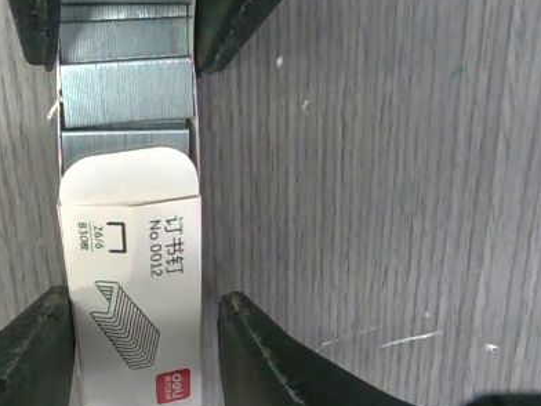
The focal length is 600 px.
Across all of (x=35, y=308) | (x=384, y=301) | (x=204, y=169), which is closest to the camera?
(x=35, y=308)

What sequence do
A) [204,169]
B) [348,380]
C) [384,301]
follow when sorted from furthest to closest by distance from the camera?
[384,301] → [204,169] → [348,380]

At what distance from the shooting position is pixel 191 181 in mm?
122

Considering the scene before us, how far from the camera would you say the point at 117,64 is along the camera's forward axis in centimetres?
11.3

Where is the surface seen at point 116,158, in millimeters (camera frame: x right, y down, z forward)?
(-31, -9, 116)

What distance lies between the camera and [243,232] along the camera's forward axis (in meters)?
0.150

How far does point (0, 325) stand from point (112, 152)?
5.9 cm

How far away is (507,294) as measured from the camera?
0.579 feet

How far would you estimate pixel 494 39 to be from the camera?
152 mm

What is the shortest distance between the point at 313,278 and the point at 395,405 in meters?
0.077

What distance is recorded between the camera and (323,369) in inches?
3.76

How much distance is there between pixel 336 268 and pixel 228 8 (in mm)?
81

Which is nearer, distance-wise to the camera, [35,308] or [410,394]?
[35,308]

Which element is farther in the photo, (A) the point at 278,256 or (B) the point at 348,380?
(A) the point at 278,256

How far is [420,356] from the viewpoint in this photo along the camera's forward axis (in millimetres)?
176

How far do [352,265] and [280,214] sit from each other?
25mm

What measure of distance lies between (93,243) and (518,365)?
0.432ft

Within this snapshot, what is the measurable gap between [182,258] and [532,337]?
11.1cm

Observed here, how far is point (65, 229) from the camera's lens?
11.8cm

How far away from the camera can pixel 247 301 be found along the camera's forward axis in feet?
0.442

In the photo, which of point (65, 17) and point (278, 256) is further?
point (278, 256)

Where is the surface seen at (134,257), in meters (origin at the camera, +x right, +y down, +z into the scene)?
(-0.028, 0.011, 0.121)

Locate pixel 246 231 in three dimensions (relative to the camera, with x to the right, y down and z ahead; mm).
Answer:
(-7, 7, 150)
